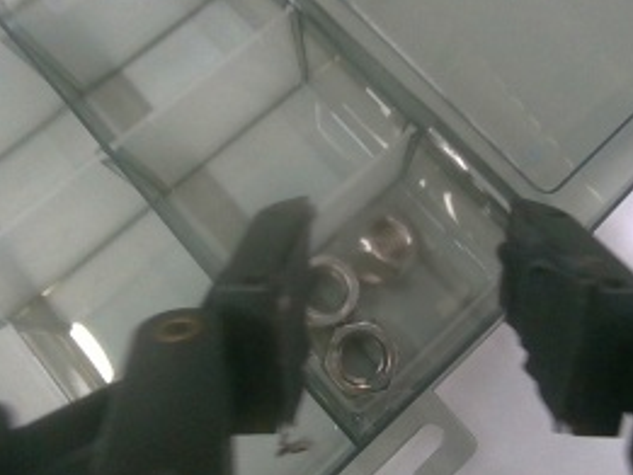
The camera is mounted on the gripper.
farther from viewpoint the spot at (100, 415) vs the spot at (517, 282): spot at (517, 282)
farther from viewpoint the spot at (246, 287) vs the spot at (355, 352): spot at (355, 352)
farther from viewpoint the spot at (532, 265) vs the spot at (40, 369): spot at (40, 369)
straight-line distance the spot at (100, 415) to the spot at (532, 265) (mm): 63
